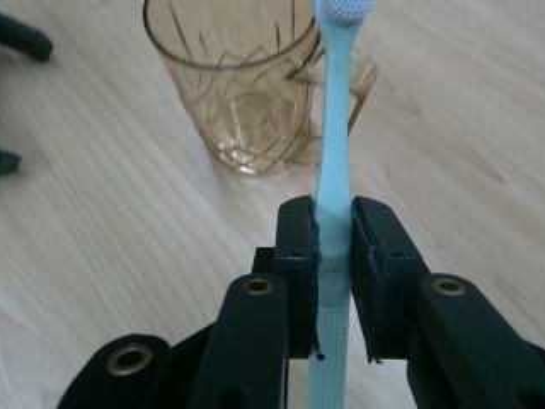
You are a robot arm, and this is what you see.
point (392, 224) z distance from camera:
8.6 cm
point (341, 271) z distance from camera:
9.7 cm
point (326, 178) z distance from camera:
9.4 cm
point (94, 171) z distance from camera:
25.4 cm
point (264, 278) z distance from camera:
7.3 cm
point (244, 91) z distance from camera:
16.2 cm
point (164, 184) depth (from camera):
24.5 cm
